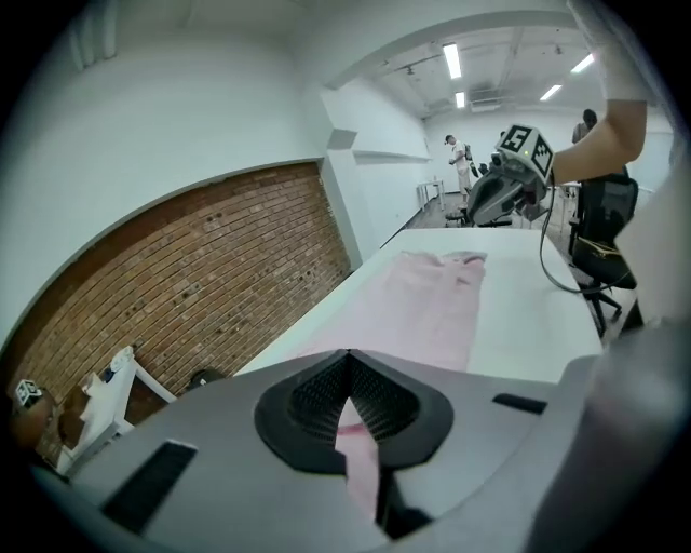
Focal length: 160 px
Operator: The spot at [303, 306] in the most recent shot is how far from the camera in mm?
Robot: 1514 millimetres
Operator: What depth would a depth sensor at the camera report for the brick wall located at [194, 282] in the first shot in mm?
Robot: 834 millimetres
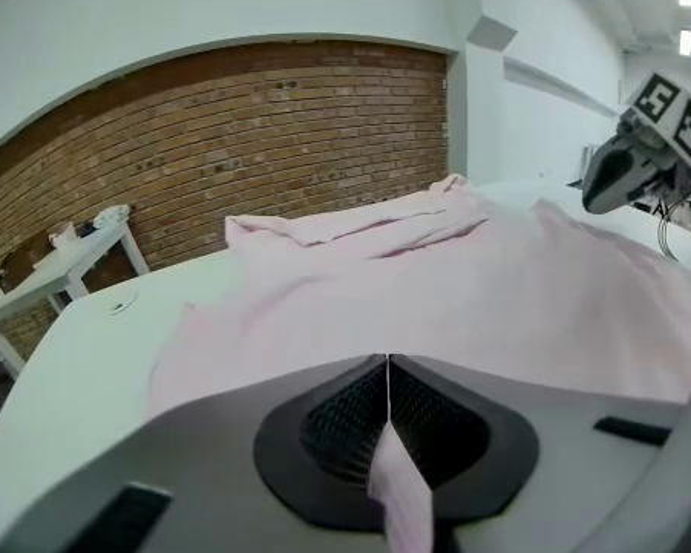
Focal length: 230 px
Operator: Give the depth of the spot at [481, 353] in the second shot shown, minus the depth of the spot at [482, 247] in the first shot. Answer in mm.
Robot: -276 millimetres
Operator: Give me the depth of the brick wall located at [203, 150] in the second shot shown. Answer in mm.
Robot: 983 millimetres
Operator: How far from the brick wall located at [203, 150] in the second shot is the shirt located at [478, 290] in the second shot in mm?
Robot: 1313 millimetres
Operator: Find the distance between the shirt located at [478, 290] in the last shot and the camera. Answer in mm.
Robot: 187 millimetres
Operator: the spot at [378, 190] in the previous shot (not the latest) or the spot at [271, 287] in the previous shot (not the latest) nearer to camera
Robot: the spot at [271, 287] in the previous shot (not the latest)
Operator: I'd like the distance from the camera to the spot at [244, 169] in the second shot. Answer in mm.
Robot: 1102 millimetres
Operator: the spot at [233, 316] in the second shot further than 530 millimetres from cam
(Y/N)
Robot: N
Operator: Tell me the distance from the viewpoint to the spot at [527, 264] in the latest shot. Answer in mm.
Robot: 199 millimetres
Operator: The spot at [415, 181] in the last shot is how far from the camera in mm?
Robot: 1489 millimetres
